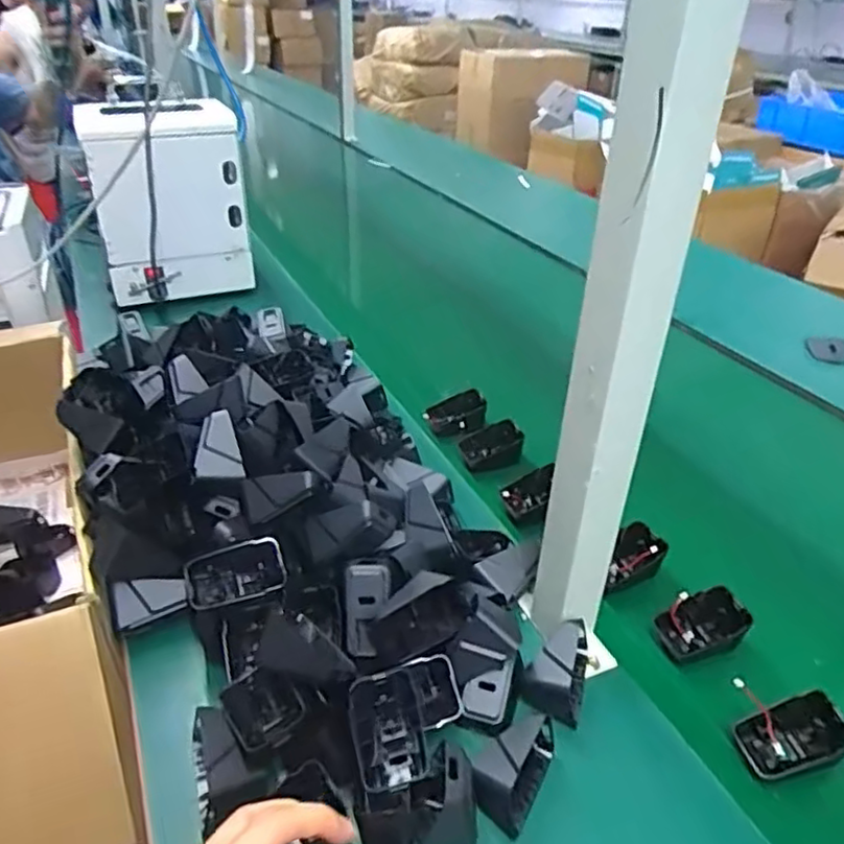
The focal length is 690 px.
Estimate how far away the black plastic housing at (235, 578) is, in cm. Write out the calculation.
Edges: (185, 588), (284, 561)
Real span ≈ 8.0 cm
Span in pixels = √((284 − 185)² + (588 − 561)²) = 103 px
Distance from the camera = focal length × real span / span in pixels = 690 × 8.0 / 103 = 53.6 cm
